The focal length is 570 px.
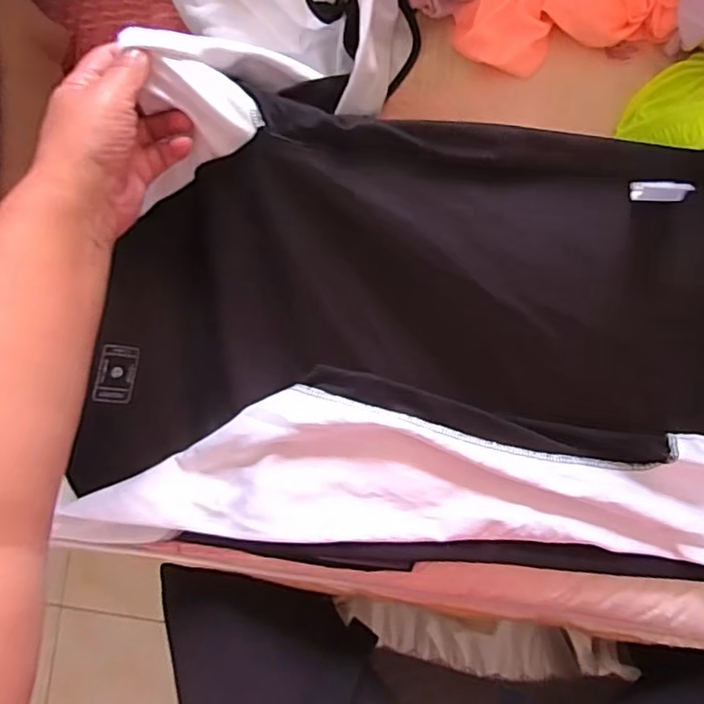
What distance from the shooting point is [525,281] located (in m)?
0.414

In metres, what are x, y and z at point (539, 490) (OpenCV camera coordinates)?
(0.151, 0.108, 0.437)

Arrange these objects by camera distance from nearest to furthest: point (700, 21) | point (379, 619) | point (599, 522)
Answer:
point (700, 21) → point (599, 522) → point (379, 619)

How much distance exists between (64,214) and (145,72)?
4.75 inches

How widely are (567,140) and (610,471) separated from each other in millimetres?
257

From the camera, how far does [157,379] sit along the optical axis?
497 mm

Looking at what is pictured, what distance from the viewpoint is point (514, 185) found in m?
0.390

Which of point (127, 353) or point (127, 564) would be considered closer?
point (127, 353)

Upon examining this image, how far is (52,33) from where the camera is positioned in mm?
467

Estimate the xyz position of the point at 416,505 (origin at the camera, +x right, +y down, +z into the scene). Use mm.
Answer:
(55, 120, 452)

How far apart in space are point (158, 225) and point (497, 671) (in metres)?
0.749

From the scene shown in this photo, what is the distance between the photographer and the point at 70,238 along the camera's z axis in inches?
13.37

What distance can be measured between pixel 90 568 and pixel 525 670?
760 millimetres

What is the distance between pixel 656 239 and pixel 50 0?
555mm

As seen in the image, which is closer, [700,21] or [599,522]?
[700,21]

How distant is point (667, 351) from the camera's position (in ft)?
1.346

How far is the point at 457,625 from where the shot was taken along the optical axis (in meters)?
0.925

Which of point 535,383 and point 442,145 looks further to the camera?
point 535,383

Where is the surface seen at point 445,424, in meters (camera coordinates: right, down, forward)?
(0.076, 0.055, 0.440)

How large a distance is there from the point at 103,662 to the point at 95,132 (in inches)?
42.01

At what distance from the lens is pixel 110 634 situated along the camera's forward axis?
1.130 meters

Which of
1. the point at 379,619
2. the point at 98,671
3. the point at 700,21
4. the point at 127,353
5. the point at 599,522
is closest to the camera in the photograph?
the point at 700,21

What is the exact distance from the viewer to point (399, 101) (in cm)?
46.1
